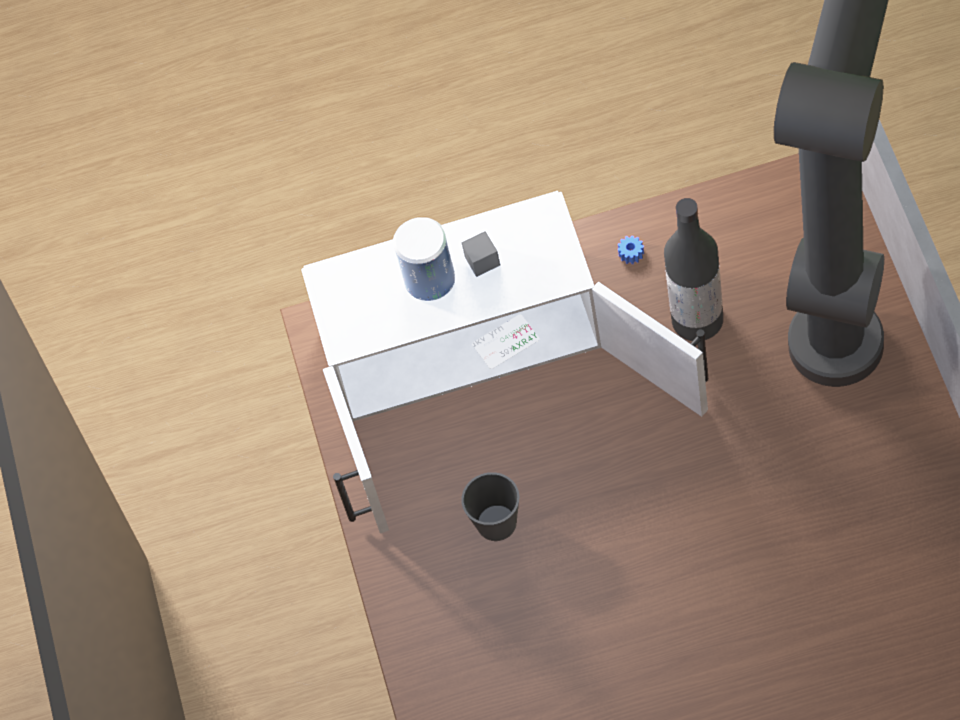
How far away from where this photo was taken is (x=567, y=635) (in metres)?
3.702

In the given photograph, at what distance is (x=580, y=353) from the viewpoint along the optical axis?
3.918m

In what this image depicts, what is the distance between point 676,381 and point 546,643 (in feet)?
1.373

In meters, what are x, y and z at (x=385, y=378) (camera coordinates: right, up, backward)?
(-0.138, -0.027, -3.927)

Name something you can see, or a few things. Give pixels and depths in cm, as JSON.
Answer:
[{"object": "bottle", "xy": [693, 276], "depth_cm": 374.9}, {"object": "block", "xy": [480, 253], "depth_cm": 377.7}]

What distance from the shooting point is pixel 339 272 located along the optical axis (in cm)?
383.6

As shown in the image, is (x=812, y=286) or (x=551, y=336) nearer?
(x=812, y=286)

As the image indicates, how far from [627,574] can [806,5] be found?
1.611 m

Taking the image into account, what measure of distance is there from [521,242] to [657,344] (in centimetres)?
24.7

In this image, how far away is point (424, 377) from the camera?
3.920 meters

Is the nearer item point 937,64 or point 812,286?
point 812,286

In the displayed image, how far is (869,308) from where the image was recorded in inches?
145.21

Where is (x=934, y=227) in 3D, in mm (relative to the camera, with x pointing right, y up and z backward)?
(793, 231, -4707)

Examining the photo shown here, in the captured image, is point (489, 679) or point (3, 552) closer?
point (489, 679)

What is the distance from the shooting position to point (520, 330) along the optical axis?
12.924 ft

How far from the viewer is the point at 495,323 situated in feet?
12.963

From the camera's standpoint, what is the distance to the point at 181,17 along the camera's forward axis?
16.844 ft

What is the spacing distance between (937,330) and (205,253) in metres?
1.584
